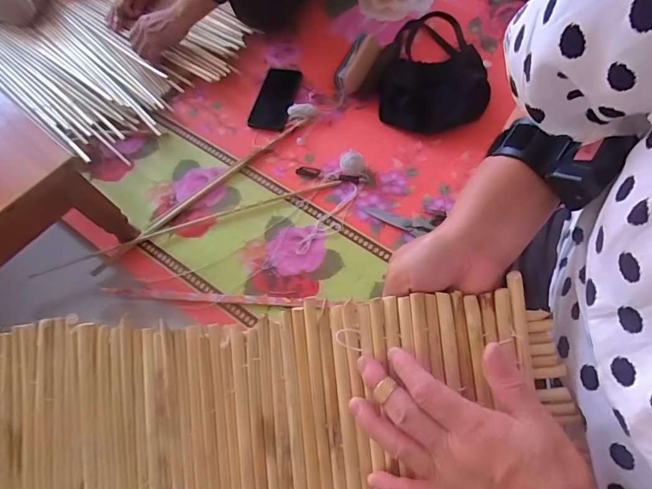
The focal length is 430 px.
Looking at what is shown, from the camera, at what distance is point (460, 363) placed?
12.17 inches

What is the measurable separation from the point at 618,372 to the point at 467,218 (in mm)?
137

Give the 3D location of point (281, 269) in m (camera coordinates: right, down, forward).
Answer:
(-0.074, 0.044, 0.758)

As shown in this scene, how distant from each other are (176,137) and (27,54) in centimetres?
43.0

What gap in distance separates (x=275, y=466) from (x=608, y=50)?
1.116 feet

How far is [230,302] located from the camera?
736 millimetres

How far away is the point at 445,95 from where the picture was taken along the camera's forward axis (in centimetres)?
81.3

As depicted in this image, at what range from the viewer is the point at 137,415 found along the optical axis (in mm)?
355

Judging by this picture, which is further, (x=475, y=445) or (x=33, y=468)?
(x=33, y=468)

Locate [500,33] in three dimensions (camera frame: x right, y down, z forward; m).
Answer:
(0.401, -0.485, 0.958)

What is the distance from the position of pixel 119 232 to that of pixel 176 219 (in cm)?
9.3

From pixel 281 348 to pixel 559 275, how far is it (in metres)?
0.245

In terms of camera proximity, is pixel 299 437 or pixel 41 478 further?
pixel 41 478

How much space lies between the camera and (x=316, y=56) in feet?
3.185

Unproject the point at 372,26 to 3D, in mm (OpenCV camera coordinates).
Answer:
(107, -492, 967)

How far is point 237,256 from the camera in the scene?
774mm

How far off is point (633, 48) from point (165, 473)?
0.410 m

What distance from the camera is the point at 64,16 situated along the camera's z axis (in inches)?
42.36

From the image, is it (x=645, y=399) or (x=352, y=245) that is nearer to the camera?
(x=645, y=399)

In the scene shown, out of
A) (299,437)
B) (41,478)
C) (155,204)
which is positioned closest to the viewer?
(299,437)

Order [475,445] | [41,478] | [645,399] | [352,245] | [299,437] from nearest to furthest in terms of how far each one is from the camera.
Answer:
1. [645,399]
2. [475,445]
3. [299,437]
4. [41,478]
5. [352,245]

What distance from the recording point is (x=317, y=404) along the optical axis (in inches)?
12.87

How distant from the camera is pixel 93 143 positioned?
0.903m
